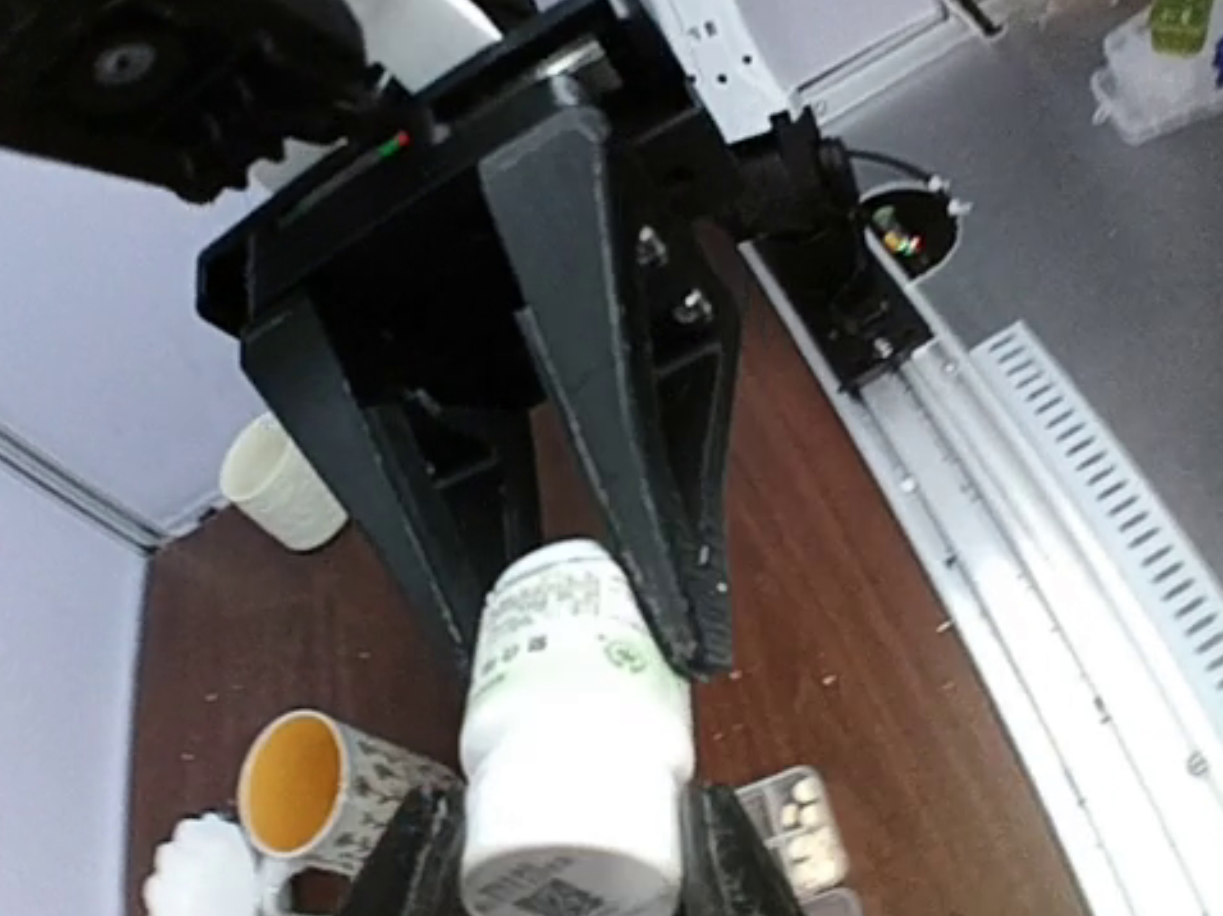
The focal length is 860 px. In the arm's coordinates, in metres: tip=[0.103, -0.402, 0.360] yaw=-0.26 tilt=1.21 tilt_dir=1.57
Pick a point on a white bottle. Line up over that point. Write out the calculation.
White bottle: pixel (579, 753)
Spot straight below the gripper: (569, 826)
Gap right in the picture ~ 0.008 m
Gap up in the picture ~ 0.006 m
Picture right, in the arm's axes = (cos(yaw), sin(yaw)) = (cos(-0.26), sin(-0.26)) = (0.966, -0.257)
Picture up, in the arm's axes = (-sin(yaw), cos(yaw)) = (0.257, 0.966)
Move = gap right * picture right + gap up * picture up = 0.008 * (0.966, -0.257) + 0.006 * (0.257, 0.966) = (0.009, 0.004) m
Goal = tip + move = (0.103, -0.402) + (0.009, 0.004) = (0.112, -0.398) m
Distance to move = sqrt(0.009**2 + 0.004**2) = 0.010 m
Lined up to begin with (within 0.02 m)? 0.010 < 0.02, so yes
